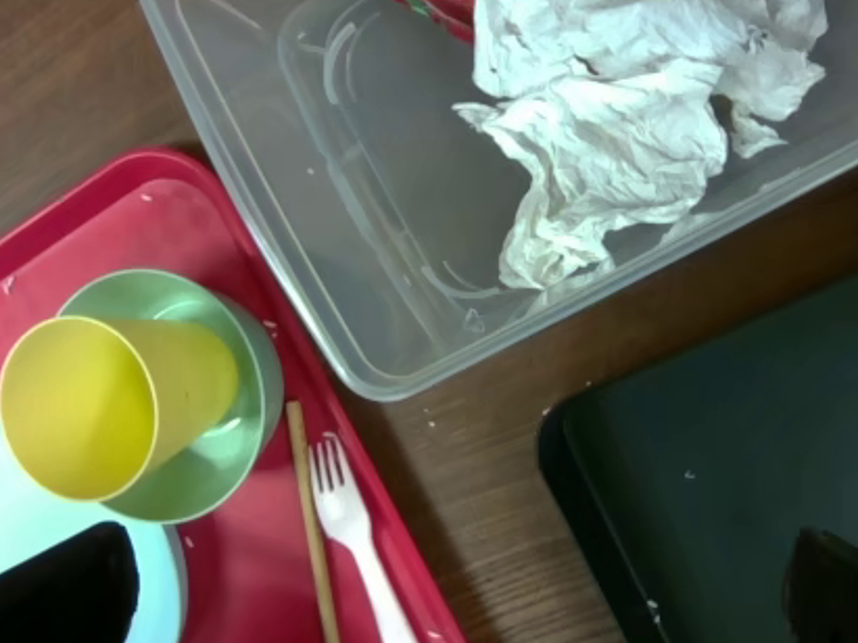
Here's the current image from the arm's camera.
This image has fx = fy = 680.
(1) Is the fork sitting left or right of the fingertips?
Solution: left
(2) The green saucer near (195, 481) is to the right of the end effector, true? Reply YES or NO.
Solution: NO
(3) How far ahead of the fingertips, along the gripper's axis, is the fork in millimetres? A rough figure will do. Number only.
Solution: 193
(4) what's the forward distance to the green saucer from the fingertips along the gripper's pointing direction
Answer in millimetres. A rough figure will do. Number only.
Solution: 189
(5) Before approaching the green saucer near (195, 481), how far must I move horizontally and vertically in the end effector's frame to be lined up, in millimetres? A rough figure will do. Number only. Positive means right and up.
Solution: (-129, -140)
